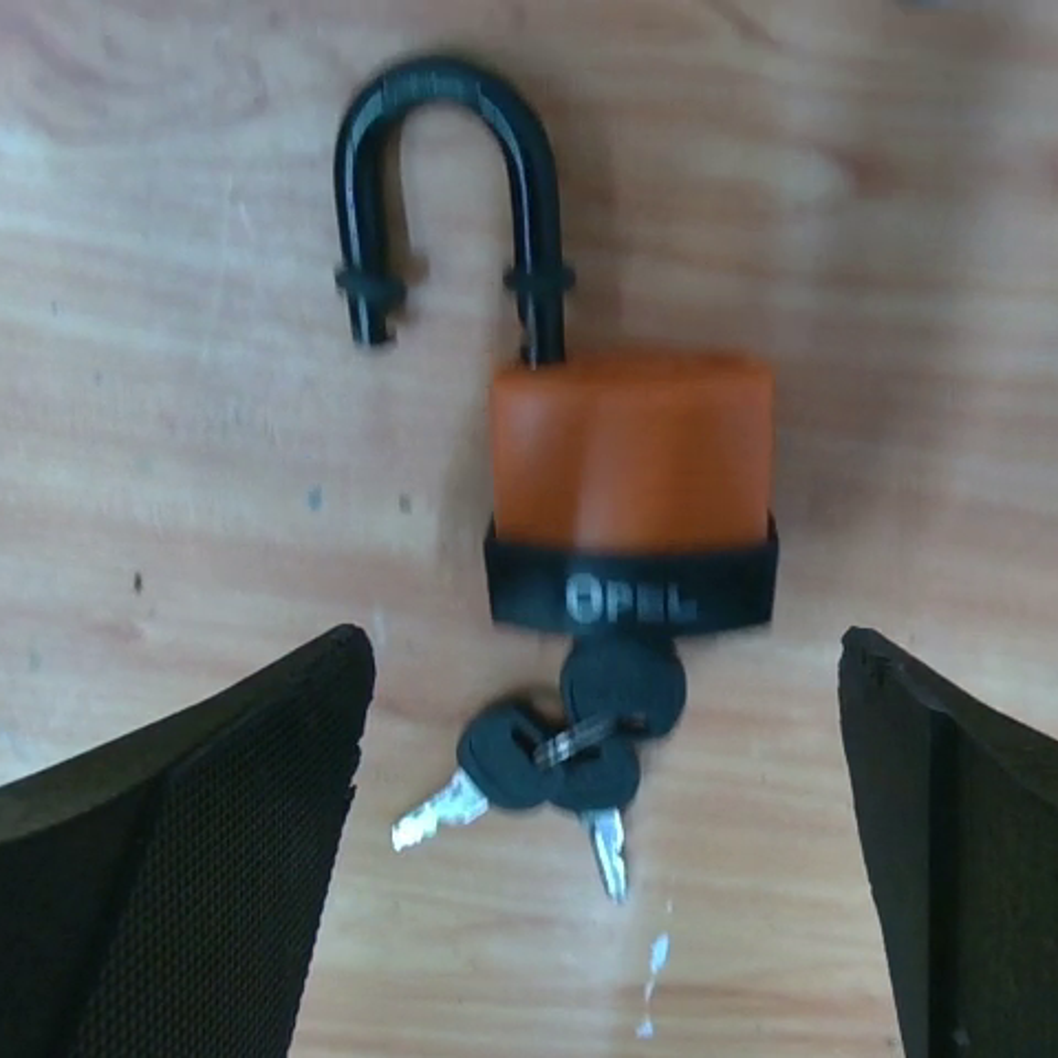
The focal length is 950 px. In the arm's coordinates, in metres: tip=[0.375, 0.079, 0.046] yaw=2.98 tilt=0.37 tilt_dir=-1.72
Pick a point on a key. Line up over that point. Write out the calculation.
Key: at (622, 673)
Going straight down, the gripper lands at: (606, 643)
Offset right in the picture ≈ 0.002 m
Offset up in the picture ≈ -0.013 m
Picture right, in the arm's axes = (cos(yaw), sin(yaw)) = (cos(2.98), sin(2.98)) = (-0.987, 0.161)
Picture up, in the arm's axes = (-sin(yaw), cos(yaw)) = (-0.161, -0.987)
Move = offset right * picture right + offset up * picture up = 0.002 * (-0.987, 0.161) + (-0.013) * (-0.161, -0.987) = (0.000, 0.013) m
Target = tip + move = (0.375, 0.079) + (0.000, 0.013) = (0.375, 0.092) m
Length of the move = sqrt(0.000^2 + 0.013^2) = 0.013 m
Lined up to begin with (within 0.02 m)? 0.013 < 0.02, so yes
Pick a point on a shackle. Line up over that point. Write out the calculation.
Shackle: at (435, 78)
Going straight down, the gripper lands at: (606, 643)
Offset right in the picture ≈ -0.021 m
Offset up in the picture ≈ 0.081 m
Picture right, in the arm's axes = (cos(yaw), sin(yaw)) = (cos(2.98), sin(2.98)) = (-0.987, 0.161)
Picture up, in the arm's axes = (-sin(yaw), cos(yaw)) = (-0.161, -0.987)
Move = offset right * picture right + offset up * picture up = -0.021 * (-0.987, 0.161) + 0.081 * (-0.161, -0.987) = (0.008, -0.083) m
Target = tip + move = (0.375, 0.079) + (0.008, -0.083) = (0.383, -0.004) m
Length of the move = sqrt(0.008^2 + (-0.083)^2) = 0.083 m
Lined up to begin with (within 0.02 m)? 0.083 >= 0.02, so no
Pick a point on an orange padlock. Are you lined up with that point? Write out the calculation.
Orange padlock: at (629, 545)
Going straight down, the gripper lands at: (606, 643)
Offset right in the picture ≈ 0.004 m
Offset up in the picture ≈ 0.017 m
Picture right, in the arm's axes = (cos(yaw), sin(yaw)) = (cos(2.98), sin(2.98)) = (-0.987, 0.161)
Picture up, in the arm's axes = (-sin(yaw), cos(yaw)) = (-0.161, -0.987)
Move = offset right * picture right + offset up * picture up = 0.004 * (-0.987, 0.161) + 0.017 * (-0.161, -0.987) = (-0.007, -0.016) m
Target = tip + move = (0.375, 0.079) + (-0.007, -0.016) = (0.368, 0.063) m
Length of the move = sqrt((-0.007)^2 + (-0.016)^2) = 0.017 m
Lined up (within 0.02 m)? 0.017 < 0.02, so yes
